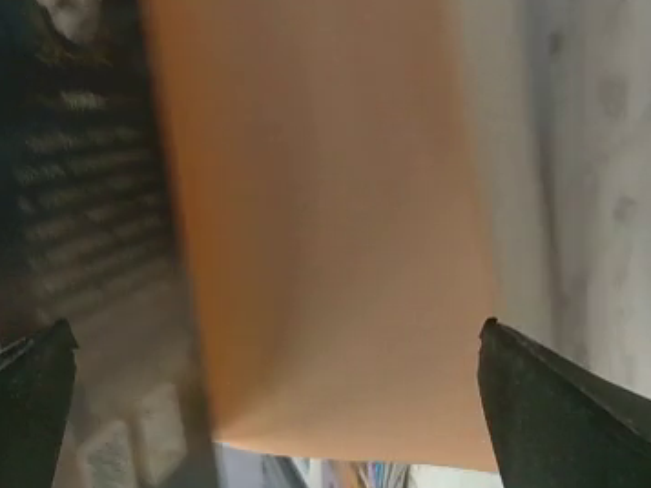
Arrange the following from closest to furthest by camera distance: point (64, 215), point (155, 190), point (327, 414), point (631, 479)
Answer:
1. point (631, 479)
2. point (64, 215)
3. point (155, 190)
4. point (327, 414)

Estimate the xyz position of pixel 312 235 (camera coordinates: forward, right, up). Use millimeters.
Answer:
(190, -4, 2)

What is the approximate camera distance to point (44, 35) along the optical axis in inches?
5.81

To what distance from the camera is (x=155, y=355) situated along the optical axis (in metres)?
0.18

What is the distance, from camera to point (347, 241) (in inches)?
7.45

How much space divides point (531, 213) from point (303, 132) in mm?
74

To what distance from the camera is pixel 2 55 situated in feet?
0.45

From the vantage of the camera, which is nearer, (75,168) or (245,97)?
(75,168)

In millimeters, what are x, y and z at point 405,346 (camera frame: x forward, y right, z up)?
(193, 21, -28)

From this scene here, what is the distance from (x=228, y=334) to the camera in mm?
196

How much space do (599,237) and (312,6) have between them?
9.9cm

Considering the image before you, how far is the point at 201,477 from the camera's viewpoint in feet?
0.62

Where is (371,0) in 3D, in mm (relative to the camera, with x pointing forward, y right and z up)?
(180, 11, 61)

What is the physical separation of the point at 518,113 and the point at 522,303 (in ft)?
0.18

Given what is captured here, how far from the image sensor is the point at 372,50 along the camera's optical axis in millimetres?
181

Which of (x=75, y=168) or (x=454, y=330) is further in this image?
(x=454, y=330)

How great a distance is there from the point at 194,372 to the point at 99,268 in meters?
0.05

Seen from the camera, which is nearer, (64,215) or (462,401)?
(64,215)

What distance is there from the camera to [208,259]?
193mm

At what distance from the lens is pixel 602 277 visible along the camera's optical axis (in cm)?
19.8

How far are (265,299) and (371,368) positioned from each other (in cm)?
3.4

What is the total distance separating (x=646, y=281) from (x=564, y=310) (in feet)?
0.13

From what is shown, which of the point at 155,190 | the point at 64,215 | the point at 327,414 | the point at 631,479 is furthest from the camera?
the point at 327,414
